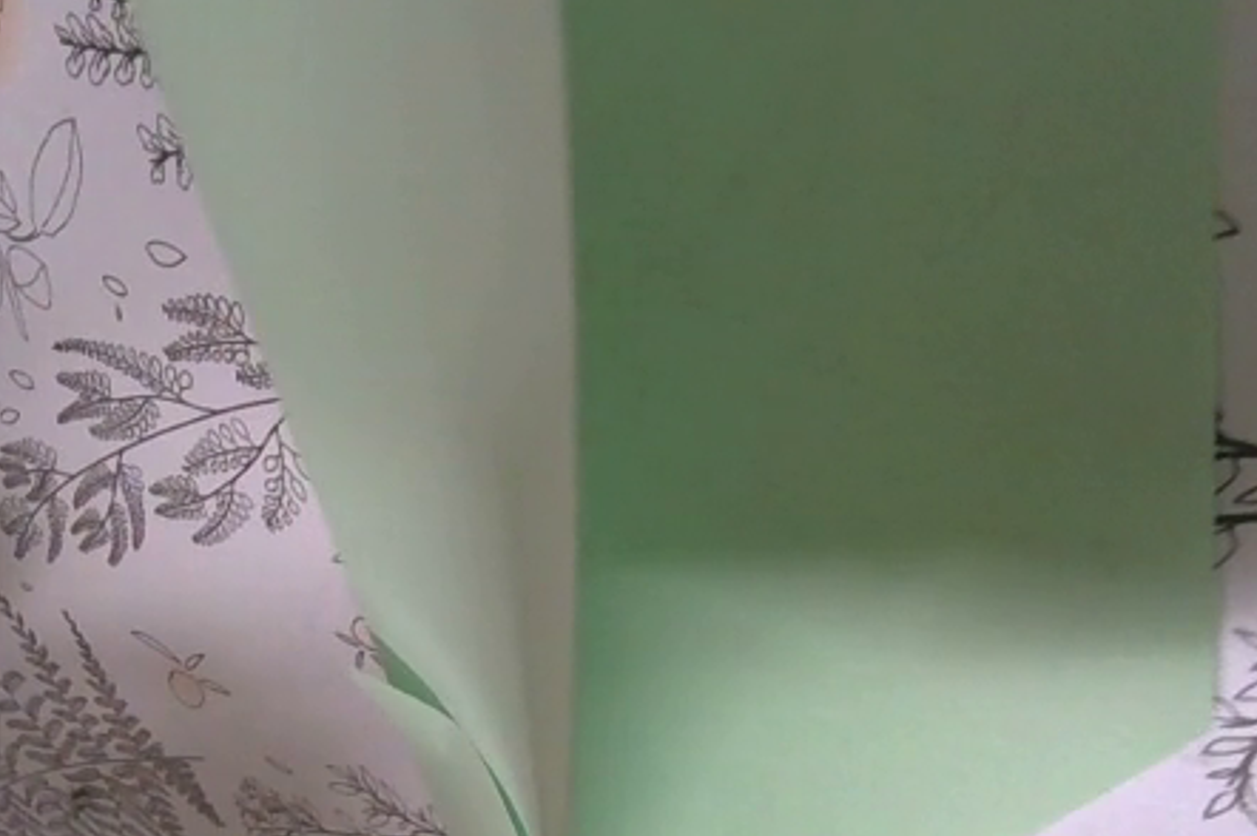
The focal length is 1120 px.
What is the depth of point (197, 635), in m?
0.18
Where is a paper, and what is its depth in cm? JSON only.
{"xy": [891, 58], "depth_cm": 8.7}
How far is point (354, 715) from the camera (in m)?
0.17
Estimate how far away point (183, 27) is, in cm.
12.4
